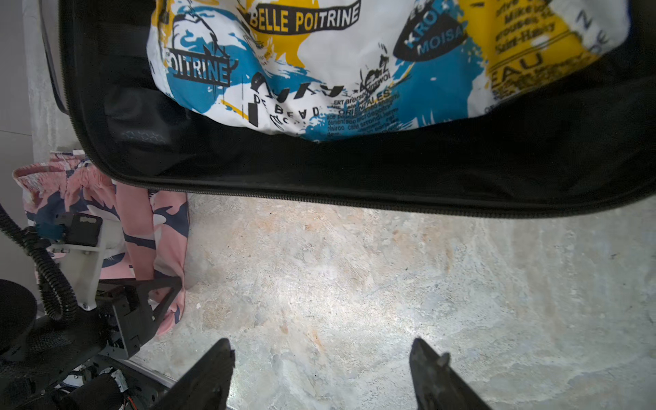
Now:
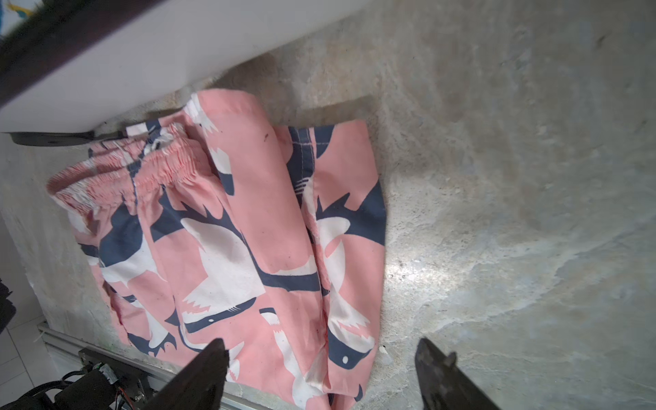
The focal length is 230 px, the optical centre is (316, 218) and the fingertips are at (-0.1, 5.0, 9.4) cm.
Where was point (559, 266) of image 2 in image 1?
[571, 378]
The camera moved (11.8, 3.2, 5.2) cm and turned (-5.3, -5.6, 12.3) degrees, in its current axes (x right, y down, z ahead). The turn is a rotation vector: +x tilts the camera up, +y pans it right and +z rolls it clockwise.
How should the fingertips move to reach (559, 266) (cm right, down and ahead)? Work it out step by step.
Match in image 1: (571, 378)
Lens distortion: small
With the camera's turn undone = (571, 378) rotated by (5.3, 5.6, -12.3) degrees = (642, 303)
Shift in x = 642 - 559 = 83 px
Pixels from centre = 642 - 316 = 326 px
Depth = (focal length * move right - pixels from centre * move ahead) / shift = (230 * 11.8 - 326 * 5.2) / 83 = (2714 - 1695.2) / 83 = 1018.8 / 83 = 12.3 cm
Right of the camera: about 13.1 cm
Down from the camera: about 2.3 cm
From the fingertips = (right, down, depth) - fingertips = (13.1, 2.3, 12.3) - (-0.1, 5.0, 9.4) = (13.2, -2.7, 2.9) cm
Would closing now pinch that exact spot? no
